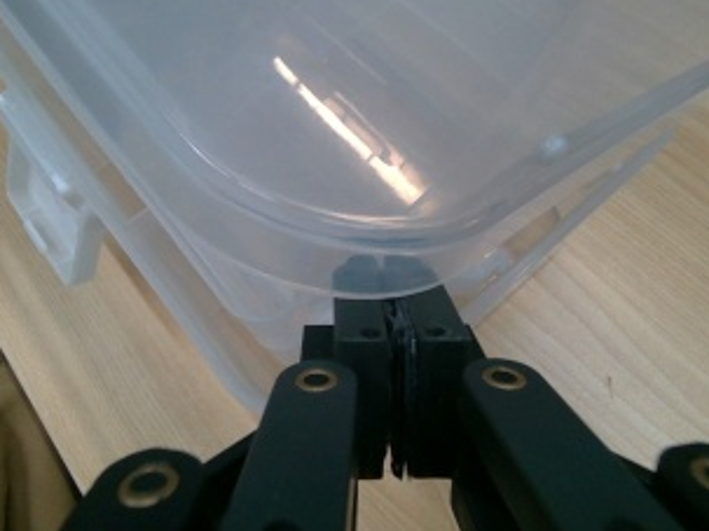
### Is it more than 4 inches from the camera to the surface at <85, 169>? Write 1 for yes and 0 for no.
1

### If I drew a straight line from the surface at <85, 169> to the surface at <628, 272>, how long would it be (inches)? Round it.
10 inches

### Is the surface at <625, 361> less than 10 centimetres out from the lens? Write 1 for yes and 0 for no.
0

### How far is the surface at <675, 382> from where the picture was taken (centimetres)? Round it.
24 centimetres

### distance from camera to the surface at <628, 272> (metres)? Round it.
0.26 metres

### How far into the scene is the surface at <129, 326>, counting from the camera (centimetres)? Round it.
26 centimetres

